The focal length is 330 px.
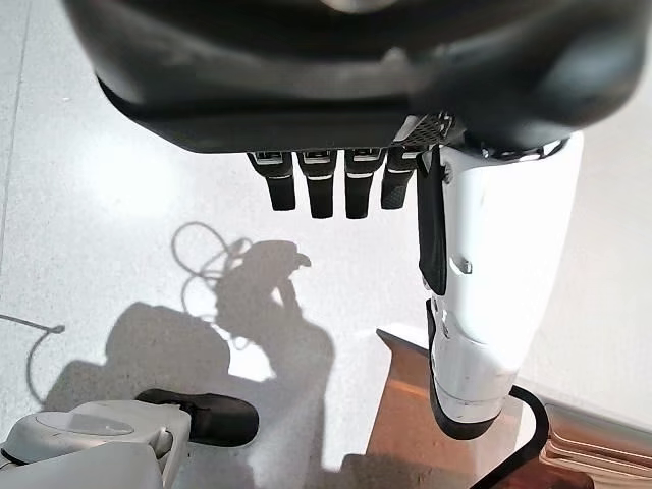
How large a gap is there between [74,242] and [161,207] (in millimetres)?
127

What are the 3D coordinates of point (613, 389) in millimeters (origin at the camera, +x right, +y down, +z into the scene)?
(582, 311, 683)

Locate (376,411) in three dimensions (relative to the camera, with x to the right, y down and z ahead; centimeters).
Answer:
(6.7, 27.7, 53.6)

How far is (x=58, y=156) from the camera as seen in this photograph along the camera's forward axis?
1.665 feet

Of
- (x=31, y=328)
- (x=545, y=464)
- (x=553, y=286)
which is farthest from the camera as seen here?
(x=553, y=286)

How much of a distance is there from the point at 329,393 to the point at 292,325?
12.1cm

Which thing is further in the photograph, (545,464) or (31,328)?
(31,328)

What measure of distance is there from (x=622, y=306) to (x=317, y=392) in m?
0.718

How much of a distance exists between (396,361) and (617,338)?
532 millimetres

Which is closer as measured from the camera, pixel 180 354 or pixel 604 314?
pixel 180 354

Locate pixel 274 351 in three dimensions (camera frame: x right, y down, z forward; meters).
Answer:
(-0.095, 0.175, 0.516)

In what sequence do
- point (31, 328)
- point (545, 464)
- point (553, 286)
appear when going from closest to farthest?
point (545, 464) < point (31, 328) < point (553, 286)

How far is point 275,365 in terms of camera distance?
511mm

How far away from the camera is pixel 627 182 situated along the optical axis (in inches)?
32.75

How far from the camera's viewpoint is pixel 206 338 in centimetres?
49.5

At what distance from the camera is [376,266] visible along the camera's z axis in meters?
0.606

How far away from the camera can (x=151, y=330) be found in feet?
1.568

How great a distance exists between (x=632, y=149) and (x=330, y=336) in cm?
94.5

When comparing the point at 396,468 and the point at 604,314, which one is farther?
the point at 604,314

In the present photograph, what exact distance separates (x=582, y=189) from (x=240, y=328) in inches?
32.62

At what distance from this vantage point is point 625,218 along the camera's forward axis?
2.630 ft

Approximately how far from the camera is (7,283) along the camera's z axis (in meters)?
0.450

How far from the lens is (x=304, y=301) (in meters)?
0.551
